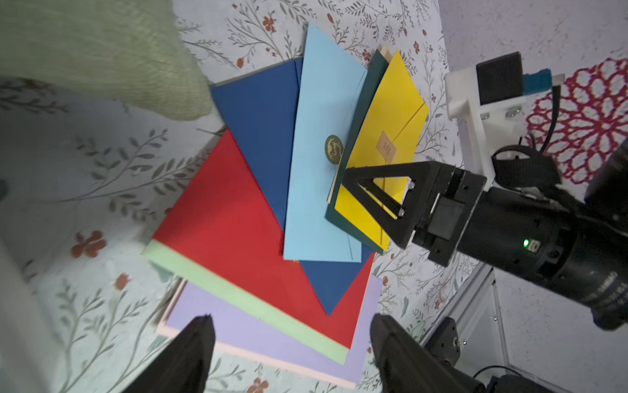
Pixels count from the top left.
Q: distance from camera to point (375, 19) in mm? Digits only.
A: 296
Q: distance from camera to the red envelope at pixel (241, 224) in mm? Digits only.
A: 183
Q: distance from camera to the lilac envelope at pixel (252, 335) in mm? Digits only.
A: 188
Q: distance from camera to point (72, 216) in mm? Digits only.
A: 125
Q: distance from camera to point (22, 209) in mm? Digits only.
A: 113
